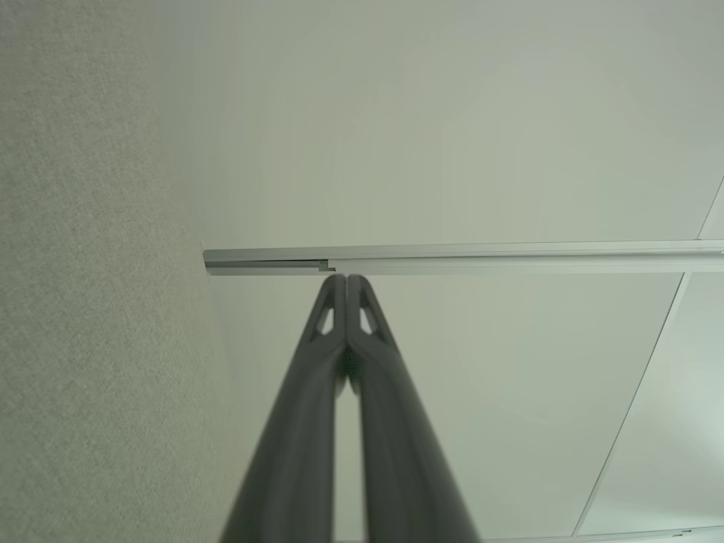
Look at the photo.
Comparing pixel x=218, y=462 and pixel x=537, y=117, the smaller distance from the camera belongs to pixel x=218, y=462.
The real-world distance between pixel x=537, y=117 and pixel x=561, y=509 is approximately one hundred seven centimetres.
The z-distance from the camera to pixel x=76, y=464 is twenty centimetres.
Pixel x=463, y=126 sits sixty-two centimetres from the camera.
